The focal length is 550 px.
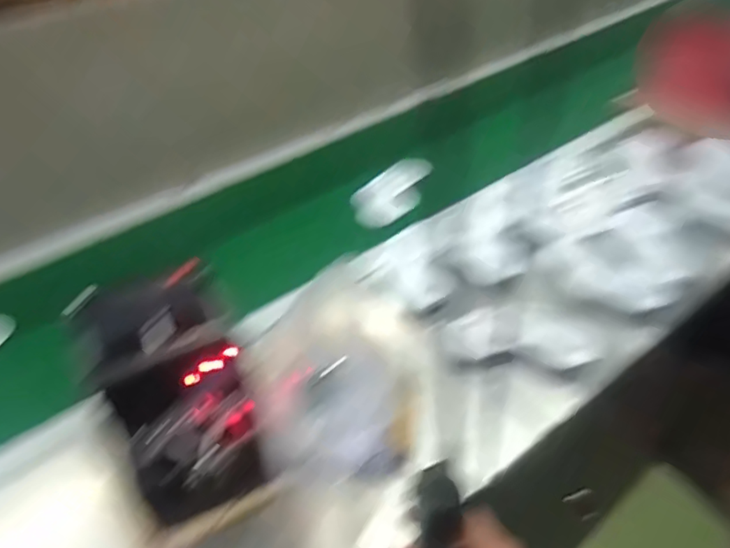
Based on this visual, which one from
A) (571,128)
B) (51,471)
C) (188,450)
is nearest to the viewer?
(188,450)

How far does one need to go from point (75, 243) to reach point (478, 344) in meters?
0.61

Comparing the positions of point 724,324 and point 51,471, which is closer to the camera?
point 51,471

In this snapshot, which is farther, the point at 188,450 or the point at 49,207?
the point at 49,207

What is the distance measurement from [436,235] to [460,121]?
50.5 cm

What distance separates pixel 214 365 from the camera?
470 millimetres

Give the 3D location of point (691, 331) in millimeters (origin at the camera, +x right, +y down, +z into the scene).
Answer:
(624, 110, 1067)

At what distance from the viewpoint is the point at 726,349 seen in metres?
1.04

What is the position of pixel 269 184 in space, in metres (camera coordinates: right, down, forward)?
(-0.162, -0.152, 0.940)

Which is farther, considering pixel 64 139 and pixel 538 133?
pixel 538 133

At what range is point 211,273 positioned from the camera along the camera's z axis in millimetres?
523

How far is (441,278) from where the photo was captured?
71.7 cm

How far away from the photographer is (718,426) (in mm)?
1047

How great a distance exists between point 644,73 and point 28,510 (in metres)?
1.28

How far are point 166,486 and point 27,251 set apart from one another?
20.80 inches

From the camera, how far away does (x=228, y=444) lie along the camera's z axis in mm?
470

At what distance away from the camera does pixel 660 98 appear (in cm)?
116.1

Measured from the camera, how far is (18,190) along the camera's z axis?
0.62 m

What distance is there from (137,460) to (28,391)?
0.26 meters

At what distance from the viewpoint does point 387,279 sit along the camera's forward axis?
28.11 inches

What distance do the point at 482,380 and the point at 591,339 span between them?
14.2 centimetres

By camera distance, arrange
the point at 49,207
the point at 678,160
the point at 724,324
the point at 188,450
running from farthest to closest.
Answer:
1. the point at 724,324
2. the point at 678,160
3. the point at 49,207
4. the point at 188,450

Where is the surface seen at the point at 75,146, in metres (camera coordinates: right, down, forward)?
(-0.347, -0.153, 0.659)
